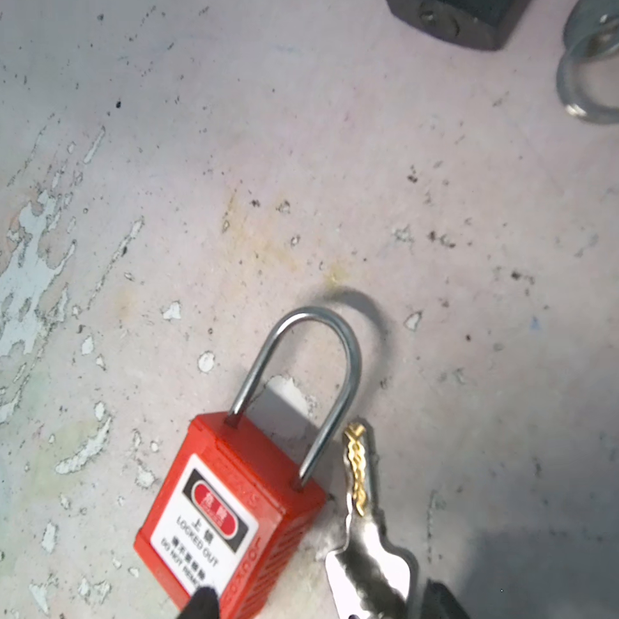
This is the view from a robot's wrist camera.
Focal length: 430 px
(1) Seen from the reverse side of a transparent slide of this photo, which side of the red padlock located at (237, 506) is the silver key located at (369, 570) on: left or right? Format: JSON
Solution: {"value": "left"}
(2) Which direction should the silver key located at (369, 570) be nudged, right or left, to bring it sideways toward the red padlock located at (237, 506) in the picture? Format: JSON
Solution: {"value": "left"}
